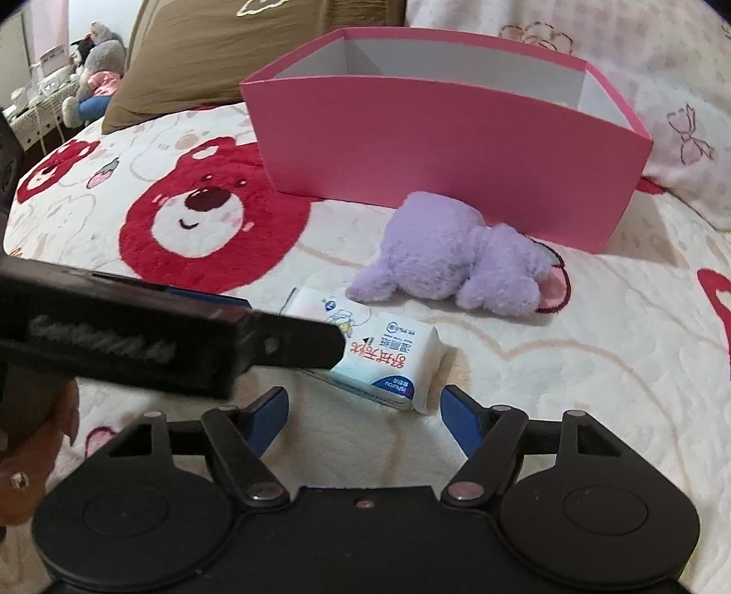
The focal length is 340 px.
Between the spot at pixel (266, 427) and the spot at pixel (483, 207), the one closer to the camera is the spot at pixel (266, 427).
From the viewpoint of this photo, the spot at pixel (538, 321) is 0.18 meters away.
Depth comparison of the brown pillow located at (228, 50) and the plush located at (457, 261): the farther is the brown pillow.
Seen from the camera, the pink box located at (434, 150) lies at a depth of 0.20 meters.
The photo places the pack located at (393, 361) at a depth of 0.16 meters.
